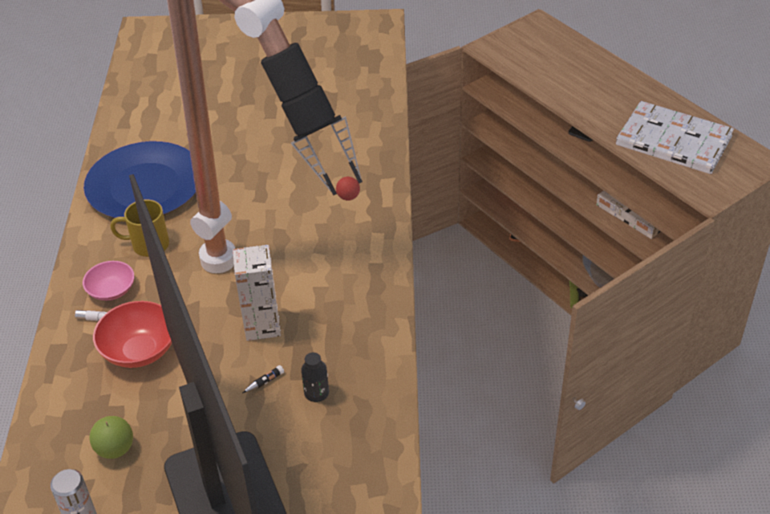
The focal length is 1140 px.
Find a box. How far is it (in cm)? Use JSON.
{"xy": [257, 292], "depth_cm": 214.1}
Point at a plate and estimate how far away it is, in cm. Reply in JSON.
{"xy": [151, 171], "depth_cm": 259.3}
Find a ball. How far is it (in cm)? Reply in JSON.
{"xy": [347, 188], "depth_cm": 197.7}
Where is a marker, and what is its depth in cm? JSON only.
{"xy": [265, 378], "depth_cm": 214.4}
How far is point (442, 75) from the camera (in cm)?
315.9
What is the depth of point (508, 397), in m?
3.110
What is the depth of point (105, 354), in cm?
218.2
